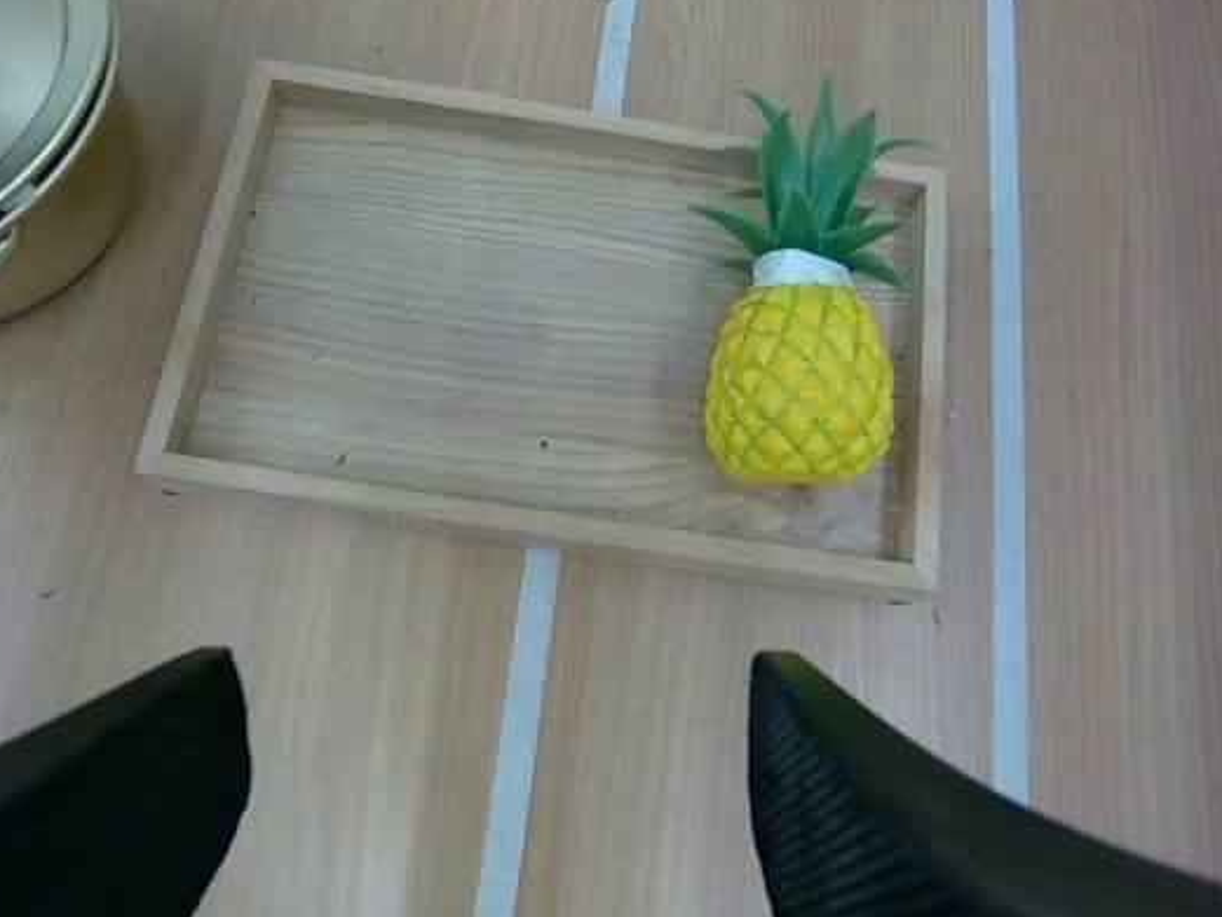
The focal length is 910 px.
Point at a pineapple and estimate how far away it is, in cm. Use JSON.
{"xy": [798, 411], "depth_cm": 26.6}
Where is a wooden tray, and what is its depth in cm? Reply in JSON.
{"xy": [460, 296], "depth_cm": 32.7}
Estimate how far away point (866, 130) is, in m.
0.272
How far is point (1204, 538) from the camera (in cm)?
33.2
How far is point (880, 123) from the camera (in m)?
0.370
